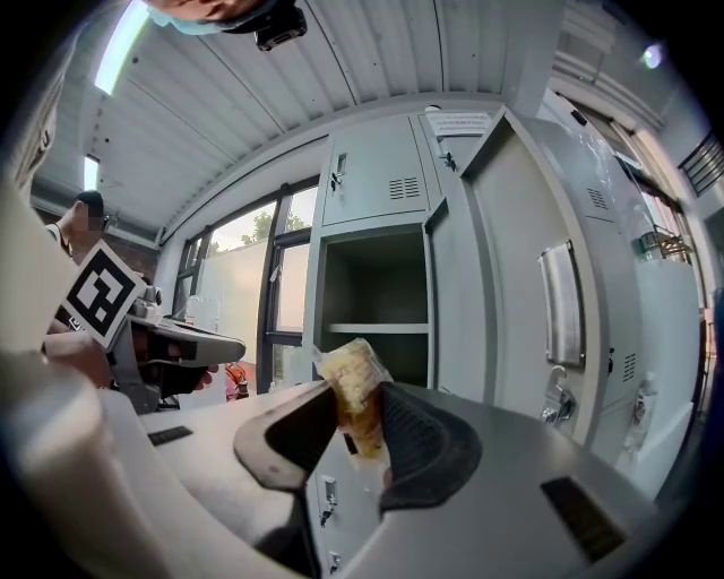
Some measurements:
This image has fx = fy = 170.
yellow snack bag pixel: column 351, row 385
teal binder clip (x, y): not in frame
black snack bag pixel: no black snack bag in view
